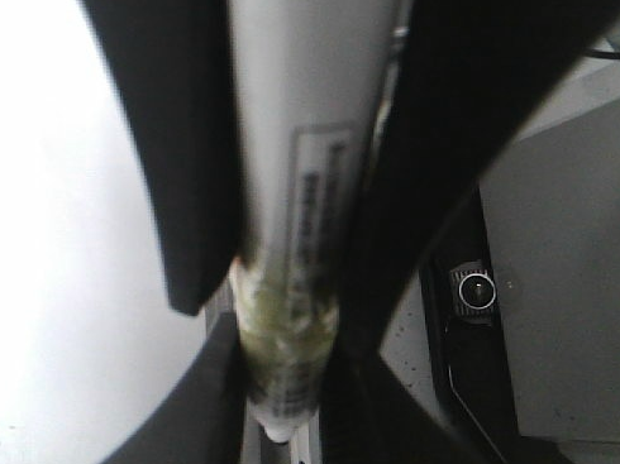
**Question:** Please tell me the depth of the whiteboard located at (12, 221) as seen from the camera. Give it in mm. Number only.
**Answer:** 211

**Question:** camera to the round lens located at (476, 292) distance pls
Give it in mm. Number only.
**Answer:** 955

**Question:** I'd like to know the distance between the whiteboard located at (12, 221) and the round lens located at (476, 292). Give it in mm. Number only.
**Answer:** 827

